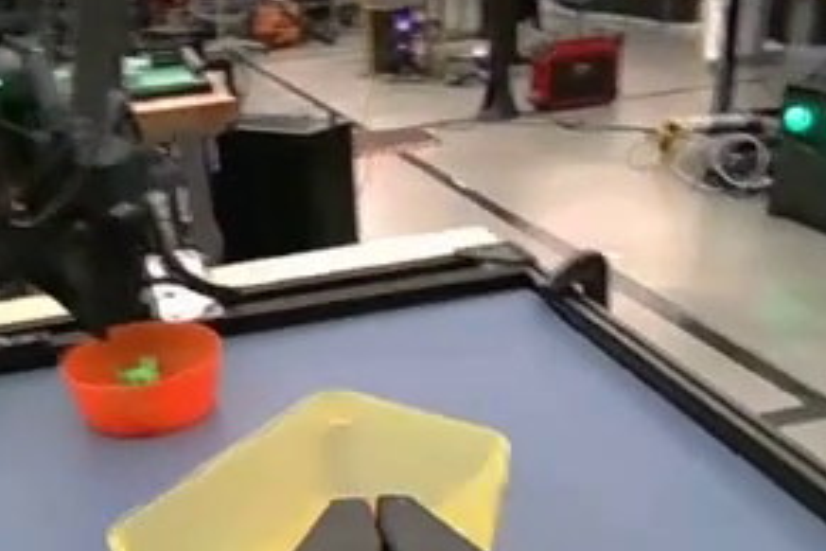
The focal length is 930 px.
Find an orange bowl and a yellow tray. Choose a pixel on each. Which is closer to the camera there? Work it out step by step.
Orange bowl: pixel (129, 407), depth ≈ 65.0 cm
Yellow tray: pixel (205, 543), depth ≈ 49.5 cm
Compare the depths: 49.5 < 65.0
Closer: yellow tray
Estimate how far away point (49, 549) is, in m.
0.545
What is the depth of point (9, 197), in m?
0.582
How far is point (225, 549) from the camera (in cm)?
50.8
